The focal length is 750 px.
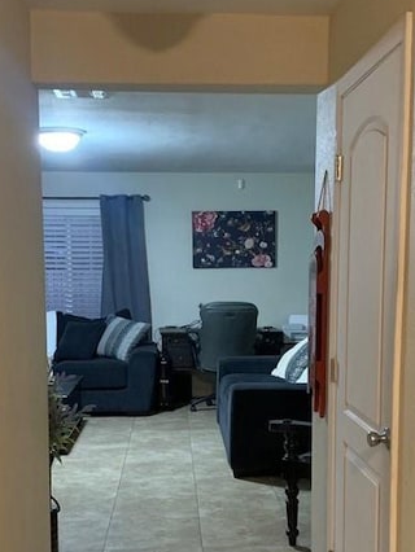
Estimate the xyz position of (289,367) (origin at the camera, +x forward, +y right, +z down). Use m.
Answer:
(5.36, 0.59, 0.66)

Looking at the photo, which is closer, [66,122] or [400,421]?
[400,421]

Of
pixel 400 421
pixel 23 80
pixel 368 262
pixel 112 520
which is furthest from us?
pixel 112 520

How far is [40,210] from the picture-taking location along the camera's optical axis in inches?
121

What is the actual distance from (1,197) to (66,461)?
3.28m

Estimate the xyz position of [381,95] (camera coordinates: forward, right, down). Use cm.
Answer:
(221, 49, -51)

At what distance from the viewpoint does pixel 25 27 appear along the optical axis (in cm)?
280

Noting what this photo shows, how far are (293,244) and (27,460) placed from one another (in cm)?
567

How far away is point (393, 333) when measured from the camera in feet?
6.54

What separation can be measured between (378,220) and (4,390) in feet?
4.08

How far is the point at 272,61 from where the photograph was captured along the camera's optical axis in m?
2.94

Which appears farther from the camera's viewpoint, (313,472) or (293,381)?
(293,381)

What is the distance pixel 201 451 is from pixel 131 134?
7.99 ft

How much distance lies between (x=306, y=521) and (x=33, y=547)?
1767mm

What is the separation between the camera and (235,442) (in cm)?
473

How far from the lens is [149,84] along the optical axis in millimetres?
2889

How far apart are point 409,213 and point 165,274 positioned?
6.09 meters

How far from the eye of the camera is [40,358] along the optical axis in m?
2.98

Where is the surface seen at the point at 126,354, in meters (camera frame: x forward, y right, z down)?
(6.87, -0.74, 0.72)

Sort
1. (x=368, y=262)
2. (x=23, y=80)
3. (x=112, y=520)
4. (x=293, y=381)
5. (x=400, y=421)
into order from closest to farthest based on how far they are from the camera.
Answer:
(x=400, y=421) → (x=368, y=262) → (x=23, y=80) → (x=112, y=520) → (x=293, y=381)

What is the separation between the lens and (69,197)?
26.0ft

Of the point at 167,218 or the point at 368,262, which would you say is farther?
the point at 167,218

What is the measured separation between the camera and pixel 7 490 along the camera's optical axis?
230cm
